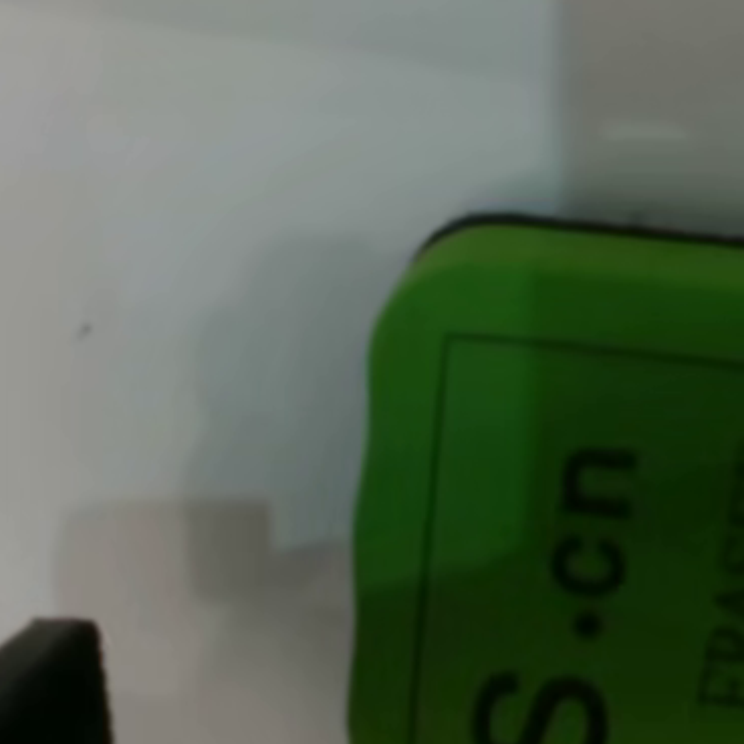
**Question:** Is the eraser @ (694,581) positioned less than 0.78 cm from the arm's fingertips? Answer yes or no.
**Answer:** No

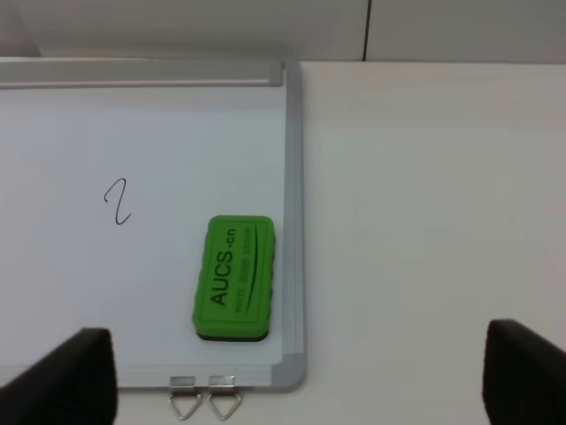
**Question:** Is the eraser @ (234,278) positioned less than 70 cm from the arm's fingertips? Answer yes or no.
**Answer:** Yes

